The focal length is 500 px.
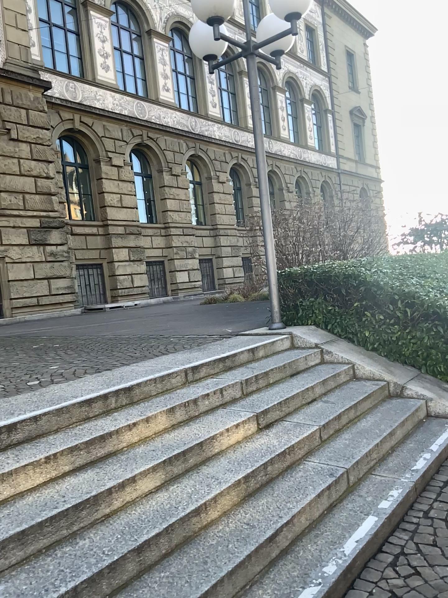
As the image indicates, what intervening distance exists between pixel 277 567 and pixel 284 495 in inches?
19.0

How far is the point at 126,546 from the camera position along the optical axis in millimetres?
2223

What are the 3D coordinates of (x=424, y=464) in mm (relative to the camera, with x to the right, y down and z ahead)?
(1401, 1196, 3445)

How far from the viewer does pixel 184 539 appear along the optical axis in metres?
2.44

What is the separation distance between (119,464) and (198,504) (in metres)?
0.51

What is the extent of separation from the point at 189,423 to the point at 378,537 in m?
1.37

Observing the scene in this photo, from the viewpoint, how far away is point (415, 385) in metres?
4.74

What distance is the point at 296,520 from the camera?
2.66 metres

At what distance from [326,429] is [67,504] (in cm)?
202

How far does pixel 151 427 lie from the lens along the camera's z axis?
10.6 feet

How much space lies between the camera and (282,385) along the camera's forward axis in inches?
168

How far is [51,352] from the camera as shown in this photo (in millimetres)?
4992

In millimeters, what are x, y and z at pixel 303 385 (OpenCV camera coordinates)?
(698, 807, 4309)

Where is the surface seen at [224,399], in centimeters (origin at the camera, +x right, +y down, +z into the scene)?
(1, 83, 387)

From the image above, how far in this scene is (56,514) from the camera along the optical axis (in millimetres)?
2314

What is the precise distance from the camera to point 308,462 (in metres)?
3.29

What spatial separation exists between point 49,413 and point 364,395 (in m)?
2.66
